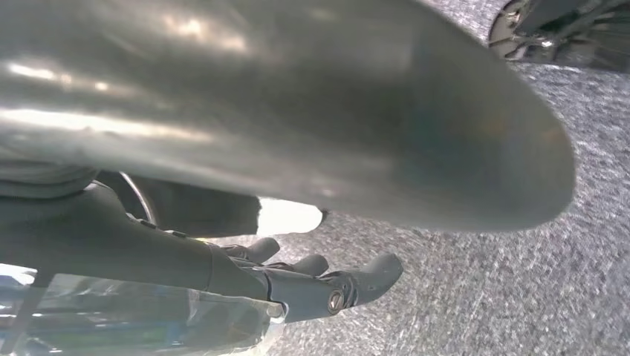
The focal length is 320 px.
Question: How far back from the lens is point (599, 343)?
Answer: 42.8 cm

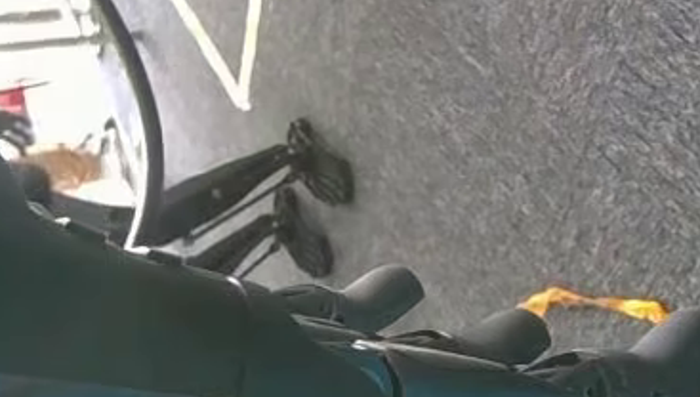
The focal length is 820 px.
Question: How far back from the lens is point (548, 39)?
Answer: 97.7 cm

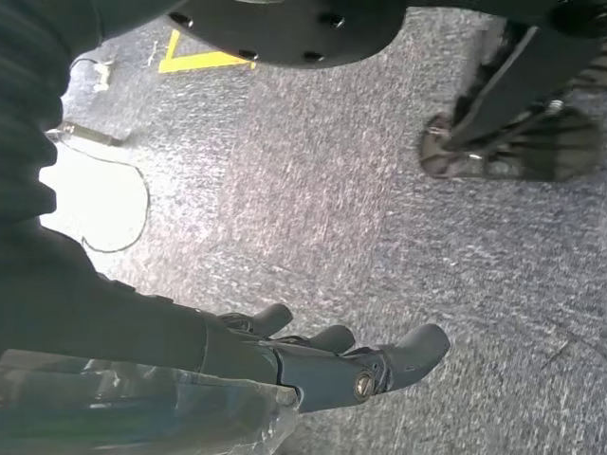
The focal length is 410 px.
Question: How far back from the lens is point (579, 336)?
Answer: 47.9 cm

